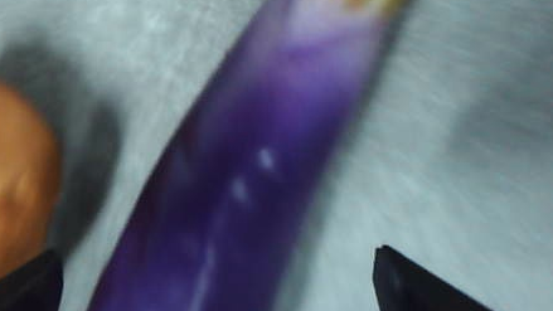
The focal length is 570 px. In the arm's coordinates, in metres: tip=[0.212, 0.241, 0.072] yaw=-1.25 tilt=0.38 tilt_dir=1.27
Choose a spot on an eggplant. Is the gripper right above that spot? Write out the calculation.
Eggplant: pixel (227, 195)
Where the gripper would land: (227, 261)
Offset right in the picture ≈ -0.002 m
Offset up in the picture ≈ 0.014 m
Picture right, in the arm's axes = (cos(yaw), sin(yaw)) = (cos(-1.25), sin(-1.25)) = (0.315, -0.949)
Picture up, in the arm's axes = (-sin(yaw), cos(yaw)) = (0.949, 0.315)
Move = offset right × picture right + offset up × picture up = -0.002 × (0.315, -0.949) + 0.014 × (0.949, 0.315) = (0.013, 0.006) m
New position = tip + move = (0.212, 0.241) + (0.013, 0.006) = (0.225, 0.247) m
Distance to move = √(0.013² + 0.006²) = 0.014 m
Lined up (within 0.02 m)? 0.014 < 0.02, so yes
